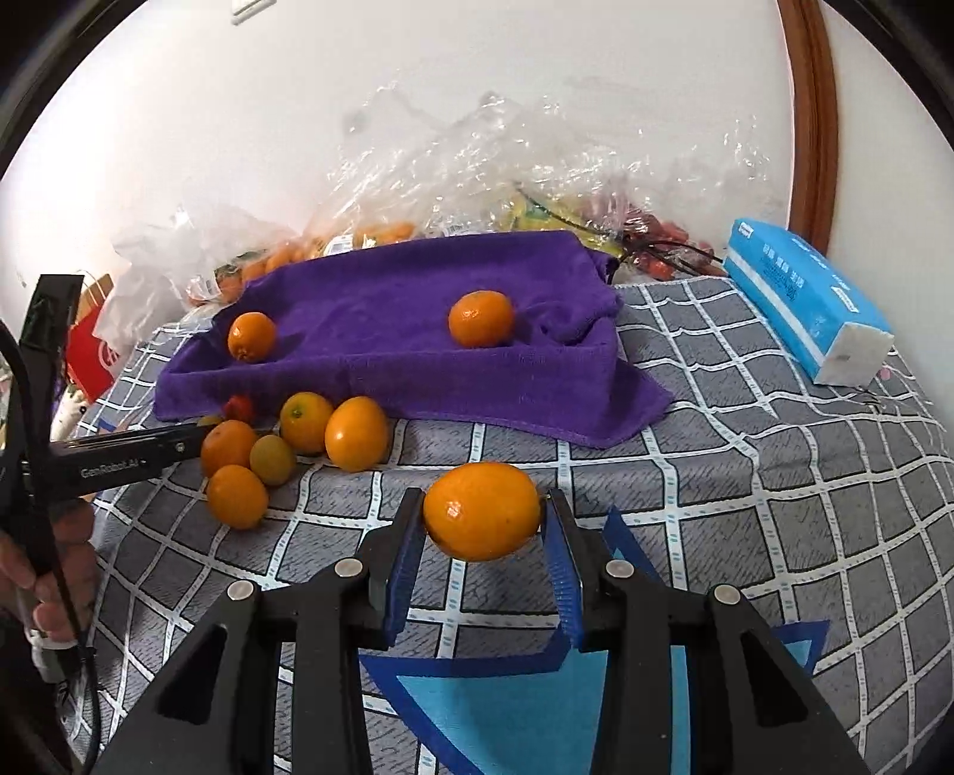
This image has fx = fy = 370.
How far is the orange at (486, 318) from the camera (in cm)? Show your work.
True size ≈ 4.2 cm
Opposite edges: (447, 320), (514, 317)
Apparent size = √((514 − 447)² + (320 − 317)²) = 67 px
Depth = focal length × true size ÷ apparent size = 370 × 4.2 ÷ 67 = 23.2 cm
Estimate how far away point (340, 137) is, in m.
0.381
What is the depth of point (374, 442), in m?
0.169
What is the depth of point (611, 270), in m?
0.286
